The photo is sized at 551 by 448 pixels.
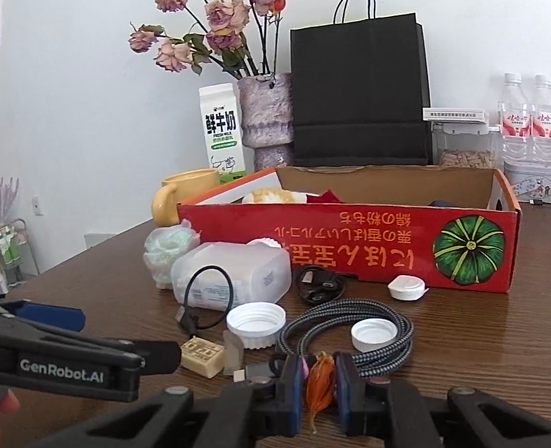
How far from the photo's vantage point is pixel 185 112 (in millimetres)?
984

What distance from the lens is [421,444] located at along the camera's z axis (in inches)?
2.29

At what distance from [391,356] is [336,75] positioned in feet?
1.914

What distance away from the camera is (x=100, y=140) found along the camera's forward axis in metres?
1.182

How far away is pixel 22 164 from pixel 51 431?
1744 millimetres

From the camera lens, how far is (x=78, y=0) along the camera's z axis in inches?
42.54

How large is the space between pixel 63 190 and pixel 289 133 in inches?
42.34

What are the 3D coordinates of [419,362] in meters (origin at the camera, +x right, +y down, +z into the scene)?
(0.087, 0.083, 0.211)

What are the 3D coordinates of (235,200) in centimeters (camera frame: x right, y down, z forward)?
(-5.0, -3.0, 48.5)

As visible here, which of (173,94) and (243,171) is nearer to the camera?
(243,171)

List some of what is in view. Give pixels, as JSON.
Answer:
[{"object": "small orange dried petal", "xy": [320, 386]}, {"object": "braided cable coil", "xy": [344, 331]}]

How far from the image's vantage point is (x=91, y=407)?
0.207 metres

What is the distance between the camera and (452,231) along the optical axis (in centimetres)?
27.6

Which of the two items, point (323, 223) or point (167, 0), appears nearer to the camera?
point (323, 223)

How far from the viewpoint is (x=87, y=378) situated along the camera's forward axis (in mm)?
124

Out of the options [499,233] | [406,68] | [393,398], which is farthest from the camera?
[406,68]

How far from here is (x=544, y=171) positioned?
512mm

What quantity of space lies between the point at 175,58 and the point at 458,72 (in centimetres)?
54.4
